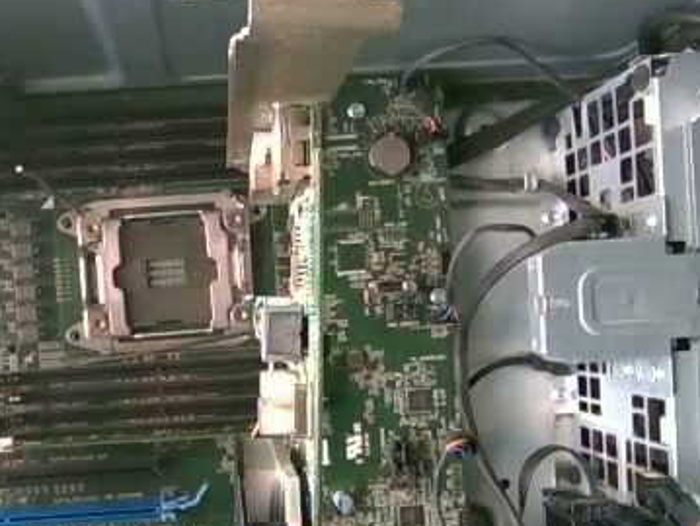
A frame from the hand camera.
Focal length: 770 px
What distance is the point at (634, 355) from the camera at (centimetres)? It's about 32.5 cm away.
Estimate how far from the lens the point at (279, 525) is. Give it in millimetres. 125 mm, roughly.
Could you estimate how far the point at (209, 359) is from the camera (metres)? Depth: 0.371 m.
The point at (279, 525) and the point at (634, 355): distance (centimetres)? approx 23.6 cm
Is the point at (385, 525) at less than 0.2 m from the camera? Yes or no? No.
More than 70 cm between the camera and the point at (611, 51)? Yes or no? No.
